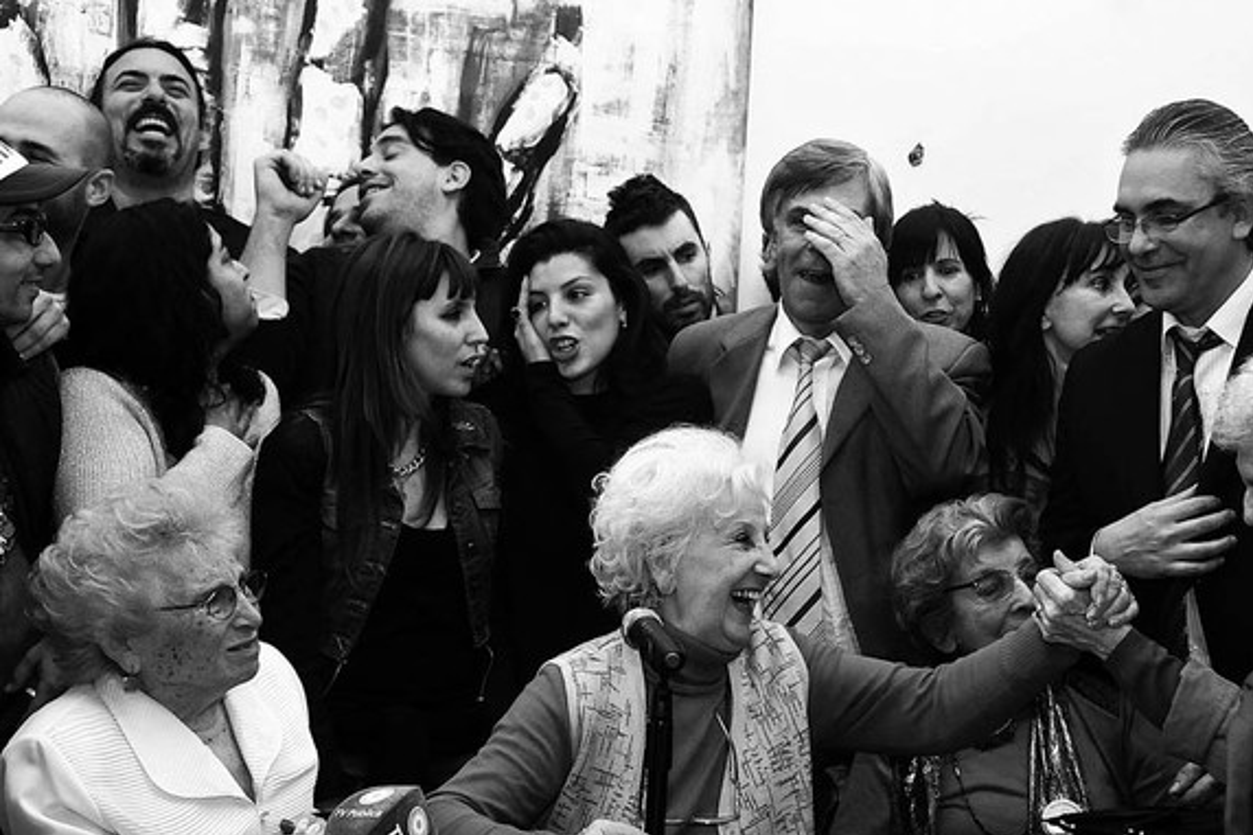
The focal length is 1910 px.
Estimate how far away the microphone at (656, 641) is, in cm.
276.1
